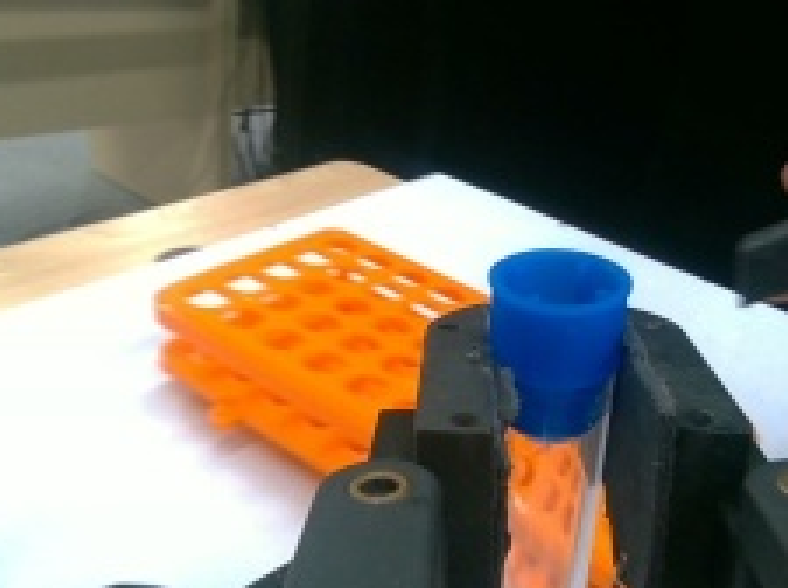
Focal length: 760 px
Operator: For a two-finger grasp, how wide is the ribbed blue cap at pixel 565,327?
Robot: 1.7 centimeters wide.
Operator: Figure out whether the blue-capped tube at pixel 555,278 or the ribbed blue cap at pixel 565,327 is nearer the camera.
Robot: Pretty sure it's the ribbed blue cap.
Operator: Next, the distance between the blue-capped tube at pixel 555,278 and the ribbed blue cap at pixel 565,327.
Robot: It comes to 2.2 centimeters.
